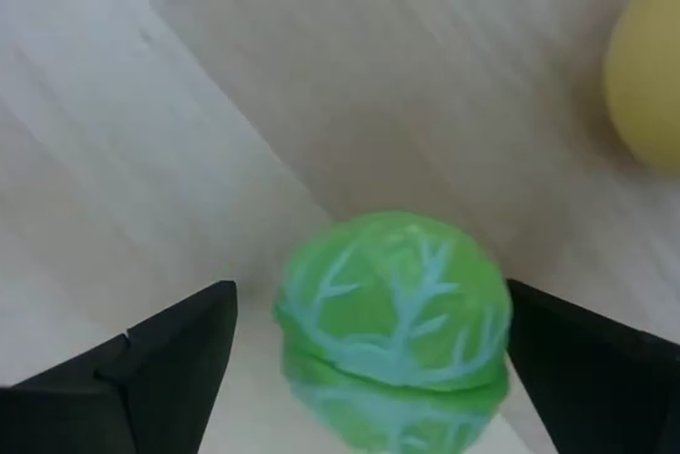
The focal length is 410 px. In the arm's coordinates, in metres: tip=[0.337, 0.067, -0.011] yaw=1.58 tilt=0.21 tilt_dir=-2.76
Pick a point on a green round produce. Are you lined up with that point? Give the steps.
Green round produce: pixel (396, 280)
Going straight down, the gripper lands at: (370, 302)
Gap right in the image ≈ 0.004 m
Gap up in the image ≈ 0.016 m
Image right, in the arm's axes = (cos(yaw), sin(yaw)) = (cos(1.58), sin(1.58)) = (-0.009, 1.000)
Image up, in the arm's axes = (-sin(yaw), cos(yaw)) = (-1.000, -0.009)
Move = gap right × image right + gap up × image up = 0.004 × (-0.009, 1.000) + 0.016 × (-1.000, -0.009) = (-0.016, 0.004) m
Goal = tip + move = (0.337, 0.067) + (-0.016, 0.004) = (0.321, 0.071) m
Distance to move = √((-0.016)² + 0.004²) = 0.016 m
Lined up (within 0.02 m)? 0.016 < 0.02, so yes
